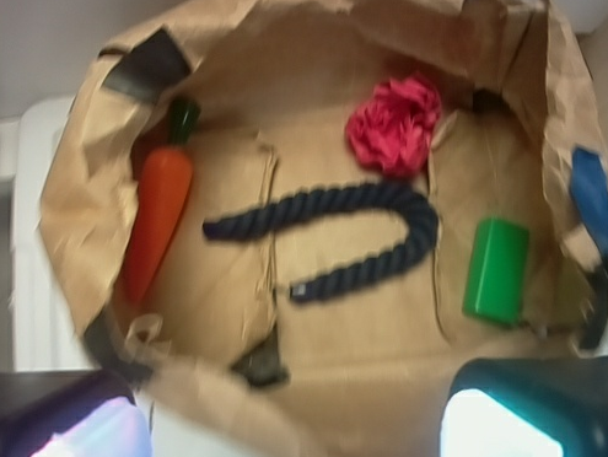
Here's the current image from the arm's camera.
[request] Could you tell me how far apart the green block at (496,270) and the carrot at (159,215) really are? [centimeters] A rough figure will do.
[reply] 21 centimeters or so.
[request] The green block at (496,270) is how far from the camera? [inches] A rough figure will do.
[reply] About 10 inches from the camera.
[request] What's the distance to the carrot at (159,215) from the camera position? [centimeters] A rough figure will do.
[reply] About 24 centimeters.
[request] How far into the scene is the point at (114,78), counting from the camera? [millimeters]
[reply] It's 162 millimeters away.
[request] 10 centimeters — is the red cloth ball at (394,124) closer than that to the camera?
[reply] nope
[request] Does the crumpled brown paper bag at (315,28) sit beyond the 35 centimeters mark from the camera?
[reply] nope
